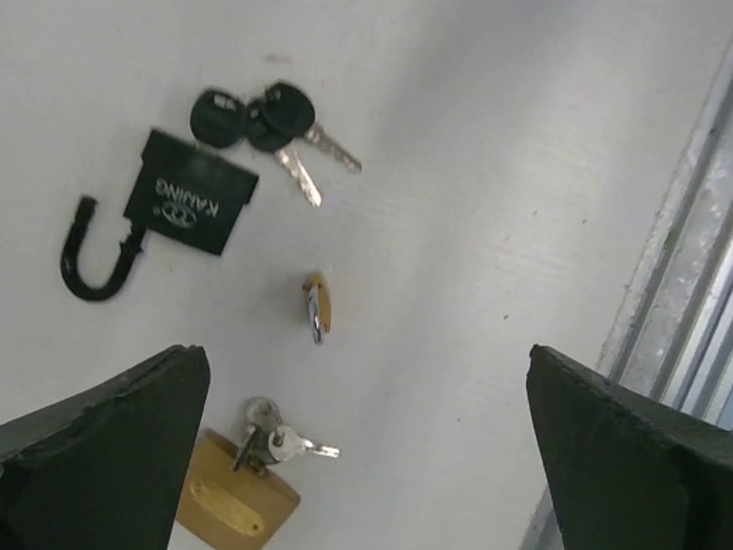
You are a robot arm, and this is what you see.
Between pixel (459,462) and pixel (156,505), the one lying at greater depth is pixel (459,462).
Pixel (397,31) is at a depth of 29.6 centimeters.
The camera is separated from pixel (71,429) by 8.6 centimeters.
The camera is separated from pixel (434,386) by 32.2 centimeters.
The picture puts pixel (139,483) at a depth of 10.6 centimeters.
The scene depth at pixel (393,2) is 29.5 centimeters.
